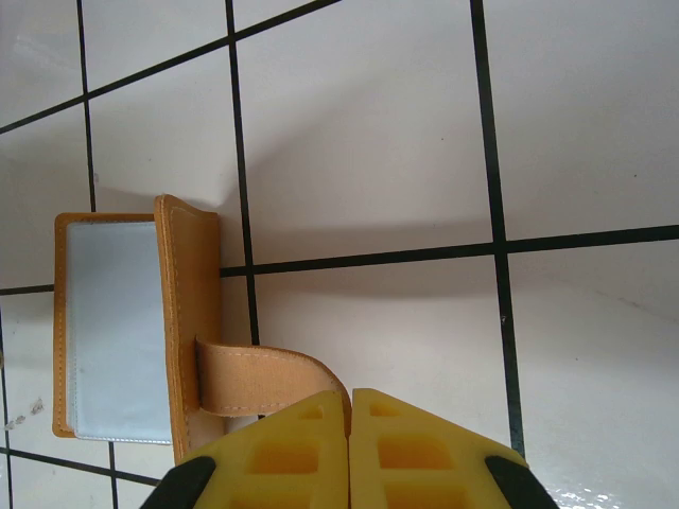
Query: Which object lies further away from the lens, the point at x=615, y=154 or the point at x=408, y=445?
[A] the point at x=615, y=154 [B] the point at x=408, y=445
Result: A
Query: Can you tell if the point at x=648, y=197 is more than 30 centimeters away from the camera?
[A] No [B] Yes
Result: A
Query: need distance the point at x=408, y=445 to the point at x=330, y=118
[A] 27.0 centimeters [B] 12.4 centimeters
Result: B
